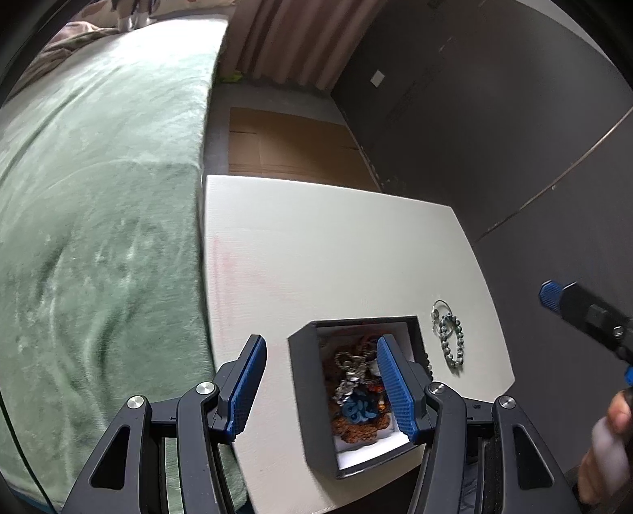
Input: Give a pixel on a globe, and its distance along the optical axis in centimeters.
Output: I can't tell, because I don't see any globe.
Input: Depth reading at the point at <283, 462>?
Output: The camera is 15.1 cm from the point at <283, 462>.
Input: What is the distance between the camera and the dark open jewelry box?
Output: The camera is 16.3 cm from the dark open jewelry box.
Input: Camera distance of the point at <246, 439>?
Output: About 15.2 cm from the camera.
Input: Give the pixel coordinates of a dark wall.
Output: <501, 115>
